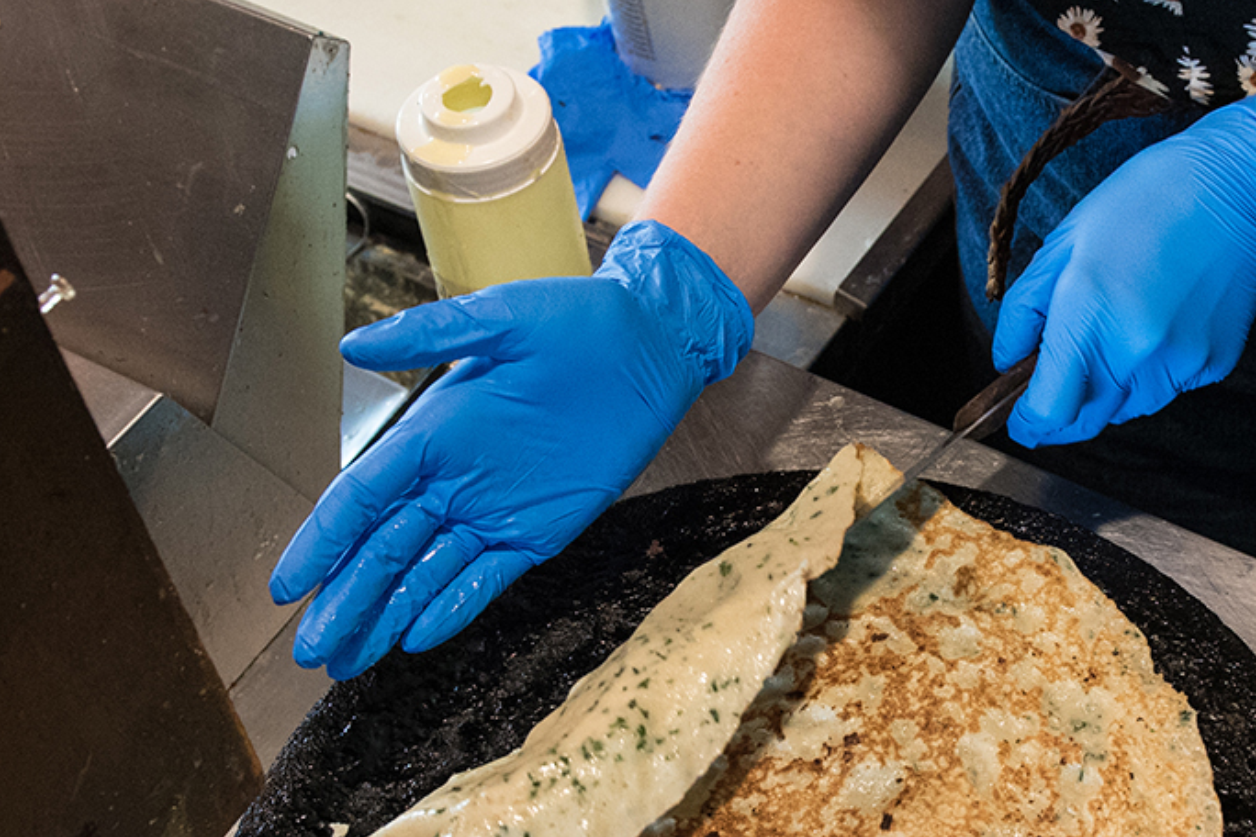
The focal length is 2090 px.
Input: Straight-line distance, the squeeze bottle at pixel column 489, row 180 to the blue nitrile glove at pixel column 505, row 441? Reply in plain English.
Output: It's about 13.2 centimeters.
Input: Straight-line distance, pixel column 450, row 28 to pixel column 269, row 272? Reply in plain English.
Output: It's about 38.9 centimeters.
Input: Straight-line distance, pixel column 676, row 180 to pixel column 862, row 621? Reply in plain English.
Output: It's about 21.2 centimeters.
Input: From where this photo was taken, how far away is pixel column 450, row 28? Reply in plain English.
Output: Depth: 125.3 centimeters.
